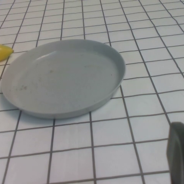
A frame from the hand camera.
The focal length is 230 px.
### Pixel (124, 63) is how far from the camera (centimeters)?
It's roughly 36 cm from the lens.

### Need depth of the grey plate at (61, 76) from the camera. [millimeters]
I'd estimate 373 mm.

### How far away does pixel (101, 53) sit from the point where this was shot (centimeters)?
Maybe 41 cm.

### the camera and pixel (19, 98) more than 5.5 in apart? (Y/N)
Y

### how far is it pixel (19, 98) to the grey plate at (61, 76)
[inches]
Looks like 3 in.

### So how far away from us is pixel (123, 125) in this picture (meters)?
Roughly 0.29 m.

